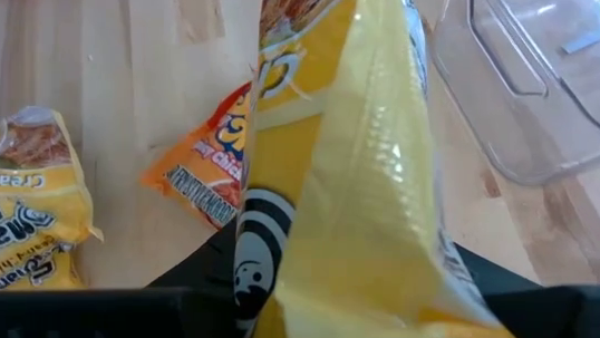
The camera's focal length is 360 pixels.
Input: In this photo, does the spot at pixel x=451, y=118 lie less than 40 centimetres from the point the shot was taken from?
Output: yes
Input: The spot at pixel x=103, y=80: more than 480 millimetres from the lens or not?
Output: no
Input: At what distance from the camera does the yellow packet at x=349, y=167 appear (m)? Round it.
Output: 0.06 metres
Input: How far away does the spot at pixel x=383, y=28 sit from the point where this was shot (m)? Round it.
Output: 0.07 metres
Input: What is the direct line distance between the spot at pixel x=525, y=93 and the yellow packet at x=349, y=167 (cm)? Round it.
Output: 19 centimetres
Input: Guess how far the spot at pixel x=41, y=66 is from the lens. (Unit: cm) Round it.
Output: 32 centimetres
